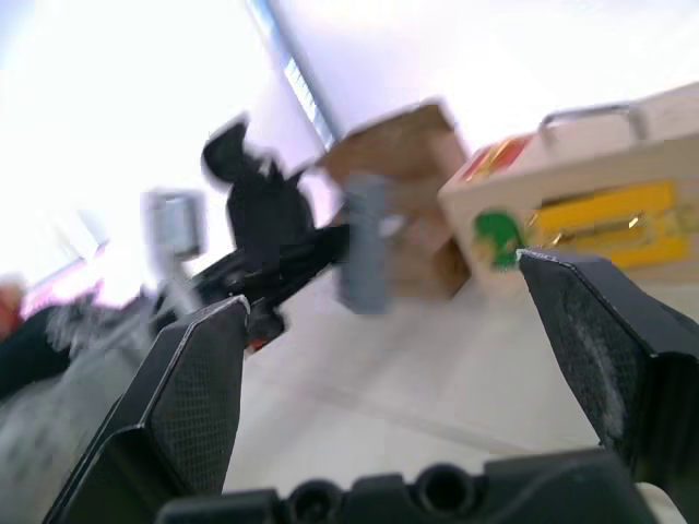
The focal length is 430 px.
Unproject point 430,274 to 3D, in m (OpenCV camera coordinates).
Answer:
(0.091, 0.017, 0.504)

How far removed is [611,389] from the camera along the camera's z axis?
0.221ft

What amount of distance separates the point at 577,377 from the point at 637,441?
0.017 meters

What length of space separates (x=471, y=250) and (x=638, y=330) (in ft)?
1.250

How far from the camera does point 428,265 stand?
49.8 centimetres

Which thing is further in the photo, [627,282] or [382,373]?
[382,373]

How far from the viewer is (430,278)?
1.661 feet

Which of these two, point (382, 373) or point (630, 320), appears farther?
point (382, 373)

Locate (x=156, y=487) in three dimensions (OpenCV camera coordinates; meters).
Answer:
(-0.030, 0.034, 0.064)

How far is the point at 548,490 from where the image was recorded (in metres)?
0.043

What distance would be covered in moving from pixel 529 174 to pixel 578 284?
0.327m

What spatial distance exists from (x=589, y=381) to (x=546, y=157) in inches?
14.03

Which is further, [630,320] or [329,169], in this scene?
[329,169]

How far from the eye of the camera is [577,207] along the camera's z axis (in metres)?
0.347

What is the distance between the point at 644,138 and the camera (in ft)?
1.093

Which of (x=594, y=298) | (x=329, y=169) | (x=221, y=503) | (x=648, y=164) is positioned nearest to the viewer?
(x=221, y=503)

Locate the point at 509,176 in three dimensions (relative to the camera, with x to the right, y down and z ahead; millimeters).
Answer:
(140, -75, 382)

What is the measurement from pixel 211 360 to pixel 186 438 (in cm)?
1.5

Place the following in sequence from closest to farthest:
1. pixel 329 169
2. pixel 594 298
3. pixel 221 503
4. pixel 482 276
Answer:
pixel 221 503
pixel 594 298
pixel 482 276
pixel 329 169

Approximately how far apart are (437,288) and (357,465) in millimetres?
240

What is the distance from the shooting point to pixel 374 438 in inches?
13.82

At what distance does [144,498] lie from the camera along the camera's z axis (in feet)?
0.202

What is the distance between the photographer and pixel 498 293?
0.442 m
